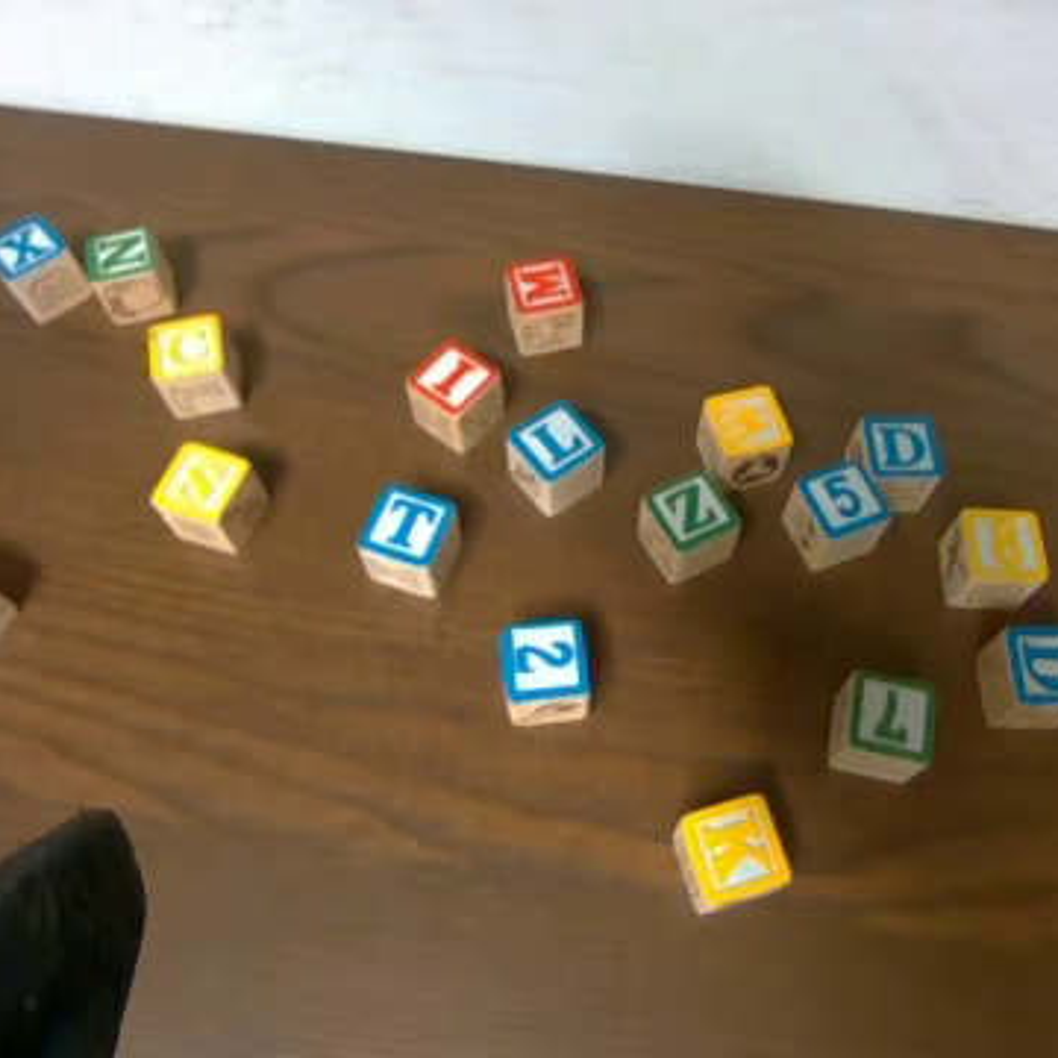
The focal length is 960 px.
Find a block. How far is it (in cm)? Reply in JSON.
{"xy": [727, 841], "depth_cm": 32.0}
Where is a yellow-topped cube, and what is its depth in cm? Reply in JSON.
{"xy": [189, 362], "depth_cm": 40.2}
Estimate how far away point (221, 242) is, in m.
0.475
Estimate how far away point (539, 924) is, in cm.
33.4
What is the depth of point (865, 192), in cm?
49.9
